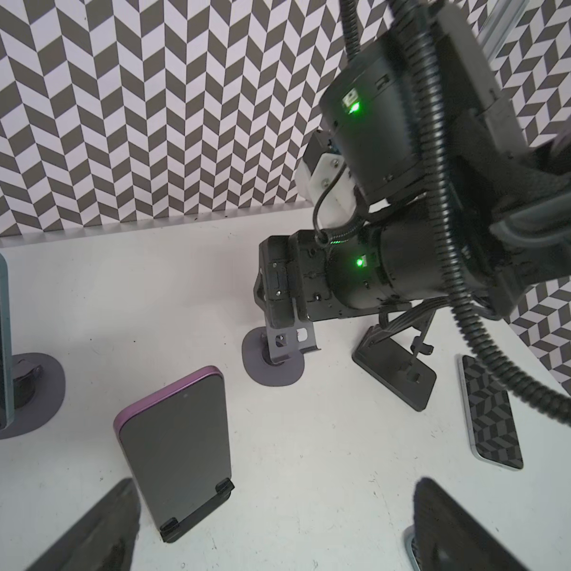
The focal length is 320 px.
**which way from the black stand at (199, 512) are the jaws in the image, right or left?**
right

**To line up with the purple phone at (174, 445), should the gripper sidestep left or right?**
left

